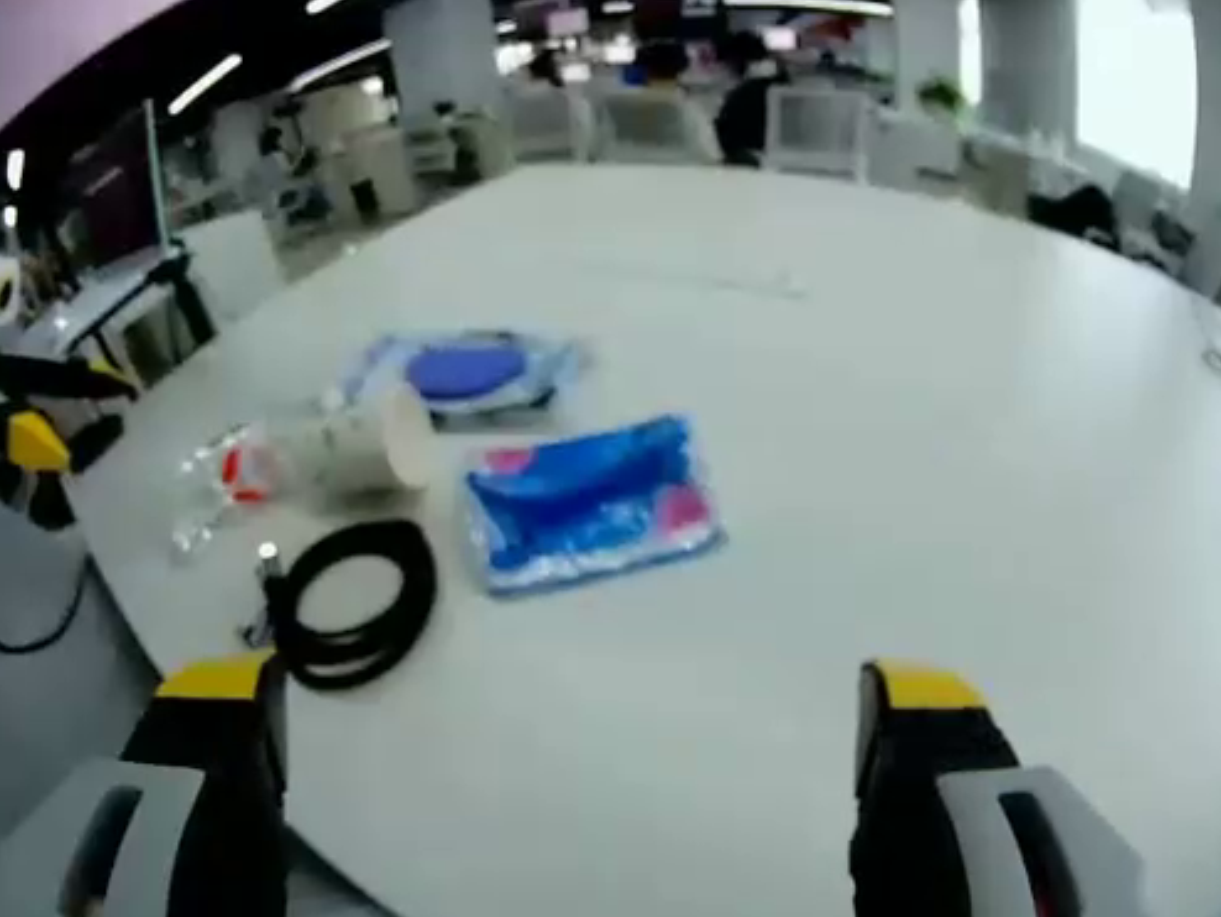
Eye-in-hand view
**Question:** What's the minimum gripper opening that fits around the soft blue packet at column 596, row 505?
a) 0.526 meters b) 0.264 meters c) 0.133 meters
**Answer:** c

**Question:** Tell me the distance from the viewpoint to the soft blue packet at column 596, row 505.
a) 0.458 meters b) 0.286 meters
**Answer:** b

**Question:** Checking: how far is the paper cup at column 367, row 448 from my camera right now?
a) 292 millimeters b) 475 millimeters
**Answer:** a

